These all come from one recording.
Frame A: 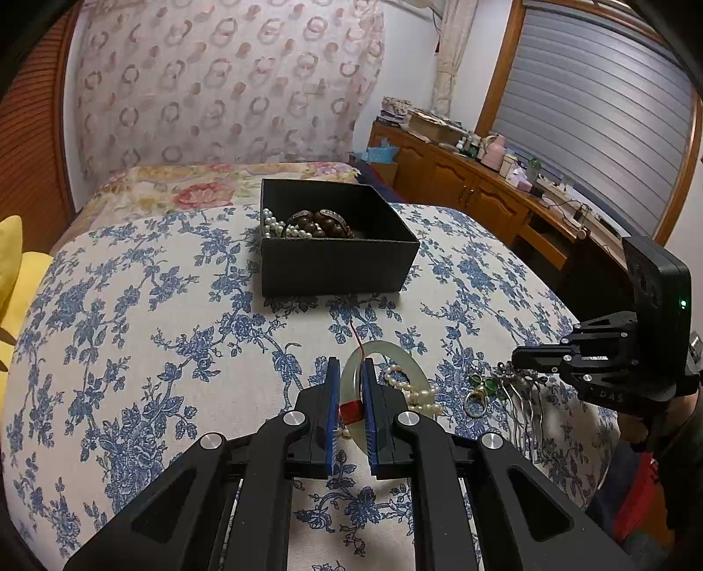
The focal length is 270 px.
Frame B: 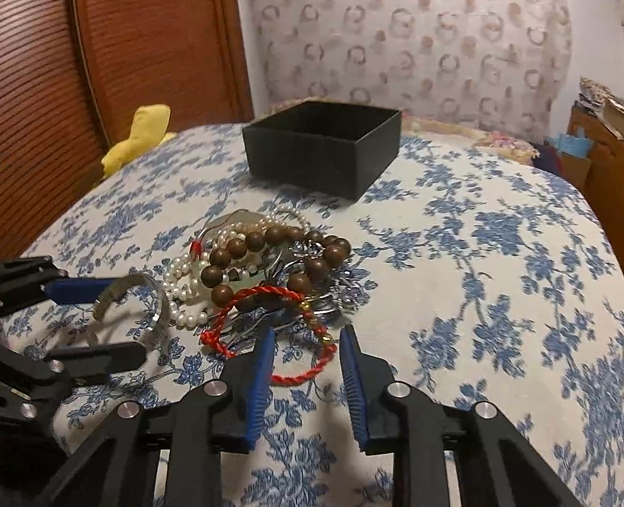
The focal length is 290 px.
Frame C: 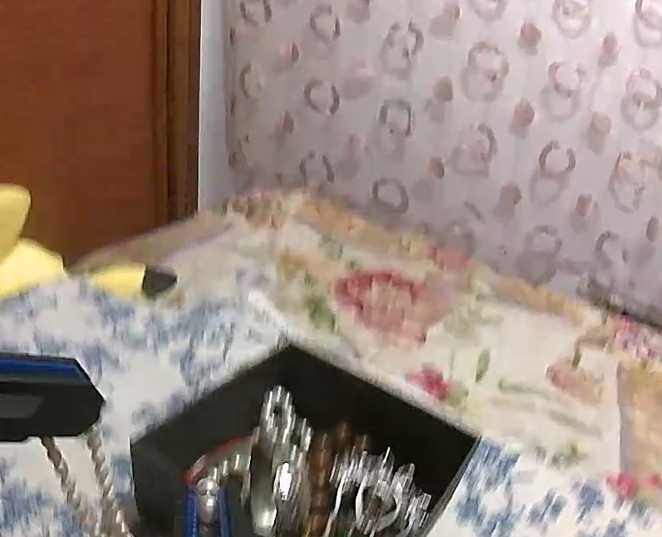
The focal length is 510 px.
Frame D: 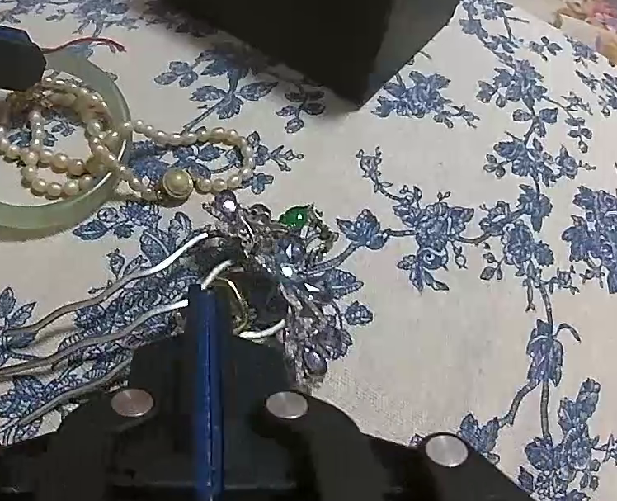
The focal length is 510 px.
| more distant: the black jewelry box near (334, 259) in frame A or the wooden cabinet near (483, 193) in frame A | wooden cabinet |
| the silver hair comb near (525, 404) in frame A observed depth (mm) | 188 |
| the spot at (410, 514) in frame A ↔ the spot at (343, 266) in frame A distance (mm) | 183 |
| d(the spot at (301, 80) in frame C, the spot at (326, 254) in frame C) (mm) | 1122 |
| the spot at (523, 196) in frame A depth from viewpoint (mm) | 1109 |
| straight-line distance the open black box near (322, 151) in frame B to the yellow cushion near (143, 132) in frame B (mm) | 597 |
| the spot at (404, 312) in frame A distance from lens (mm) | 240 |
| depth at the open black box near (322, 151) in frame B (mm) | 241 |
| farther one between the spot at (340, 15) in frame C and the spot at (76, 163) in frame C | spot at (340, 15) in frame C |
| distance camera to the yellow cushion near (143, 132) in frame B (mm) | 594 |
